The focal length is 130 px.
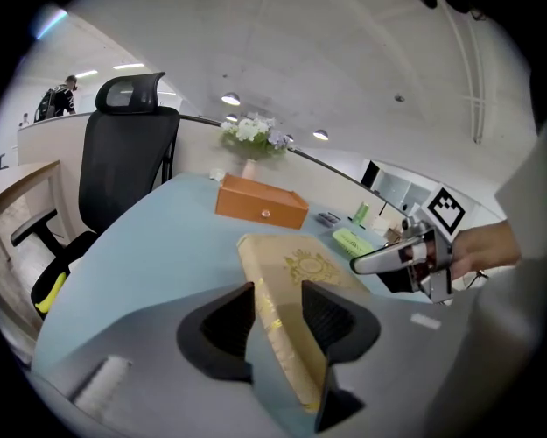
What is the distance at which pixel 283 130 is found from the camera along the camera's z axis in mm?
5776

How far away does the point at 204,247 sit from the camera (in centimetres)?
20.5

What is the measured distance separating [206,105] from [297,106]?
4.027 m

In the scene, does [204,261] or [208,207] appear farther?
[208,207]

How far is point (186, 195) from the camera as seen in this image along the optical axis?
1.102 feet

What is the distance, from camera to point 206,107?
4.492 metres

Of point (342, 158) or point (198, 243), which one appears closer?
point (198, 243)

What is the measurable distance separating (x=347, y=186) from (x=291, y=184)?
1.535 ft

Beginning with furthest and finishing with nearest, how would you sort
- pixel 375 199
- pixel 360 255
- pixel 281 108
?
1. pixel 281 108
2. pixel 375 199
3. pixel 360 255

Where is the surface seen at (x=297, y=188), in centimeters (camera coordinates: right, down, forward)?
(13.9, -17.9, 75.7)

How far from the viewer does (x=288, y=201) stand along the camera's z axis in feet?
1.188

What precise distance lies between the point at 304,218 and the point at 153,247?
1.150ft

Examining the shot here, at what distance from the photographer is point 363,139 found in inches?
130.93

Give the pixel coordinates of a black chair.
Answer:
(123, 146)

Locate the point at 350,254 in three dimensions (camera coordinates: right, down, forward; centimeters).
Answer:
(22.2, 10.3, 34.1)

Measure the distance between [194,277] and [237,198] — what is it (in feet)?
0.634

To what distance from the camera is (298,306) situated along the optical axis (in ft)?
0.396

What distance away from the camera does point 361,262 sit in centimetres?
16.4
